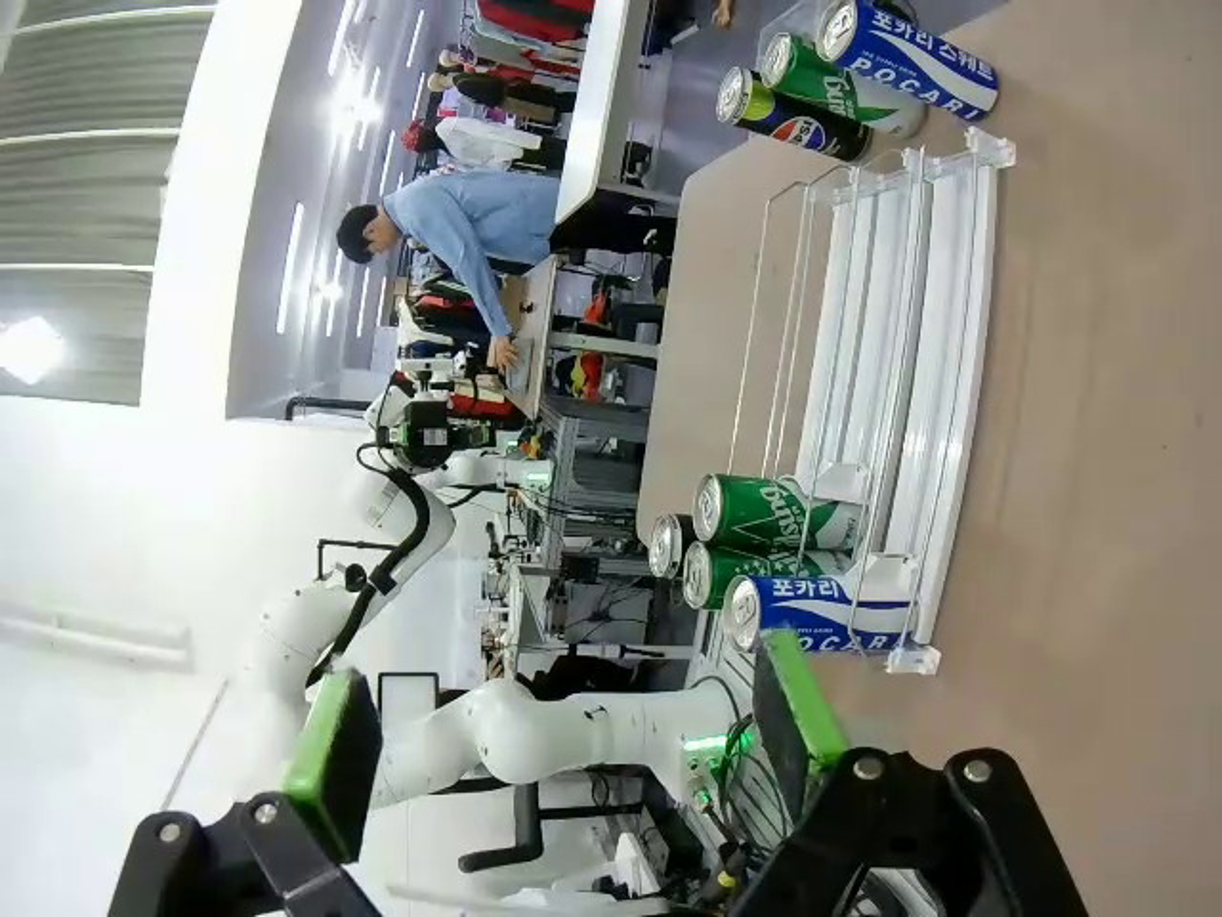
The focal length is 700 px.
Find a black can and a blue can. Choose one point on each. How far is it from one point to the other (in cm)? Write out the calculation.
Black can: at (787, 119), depth ≈ 53.5 cm
Blue can: at (812, 606), depth ≈ 43.6 cm
Gap in the image plane ≈ 39.2 cm
Depth gap = 53.5 − 43.6 = 9.9 cm
Total distance = √(gap in the image plane² + depth gap²) = √(39.2² + 9.9²) = 40.4 cm
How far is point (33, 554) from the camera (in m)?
3.170
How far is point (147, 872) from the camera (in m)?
0.069
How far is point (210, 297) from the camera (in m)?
3.271
